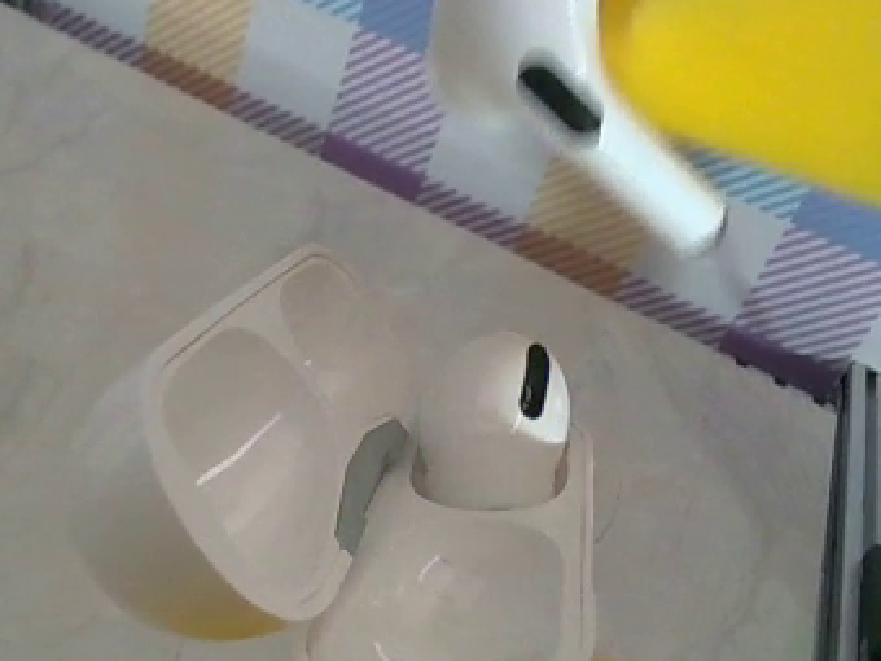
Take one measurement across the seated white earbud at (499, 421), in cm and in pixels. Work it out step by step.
Real size ~ 1.5 cm
Edge pixels: (418, 421), (568, 421)
Size in pixels = 568 - 418 = 150 px
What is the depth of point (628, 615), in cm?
47.4
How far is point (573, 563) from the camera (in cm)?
7.9
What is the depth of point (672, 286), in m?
0.775
